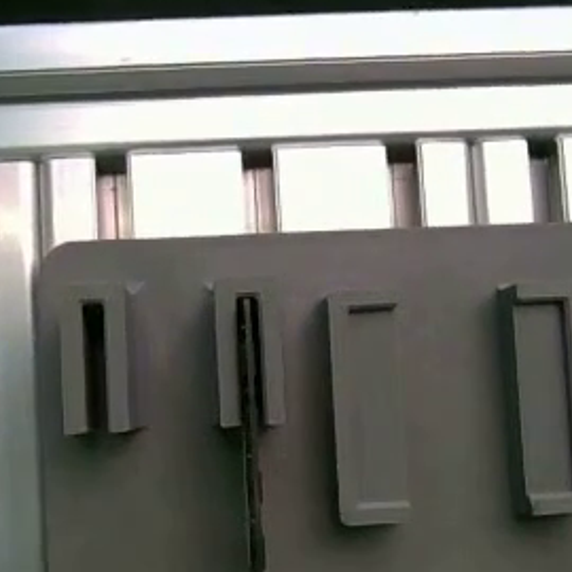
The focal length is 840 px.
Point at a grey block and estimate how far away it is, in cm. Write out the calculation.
Pixel: (543, 320)
Opposite edges: (541, 283), (556, 514)
Span in pixels = √((556 − 541)² + (514 − 283)²) = 231 px
Physical span ≈ 5.7 cm
Distance from the camera = focal length × physical span / span in pixels = 840 × 5.7 / 231 = 20.7 cm
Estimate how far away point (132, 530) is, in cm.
21.5
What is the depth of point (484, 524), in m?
0.217
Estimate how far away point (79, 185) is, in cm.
22.6
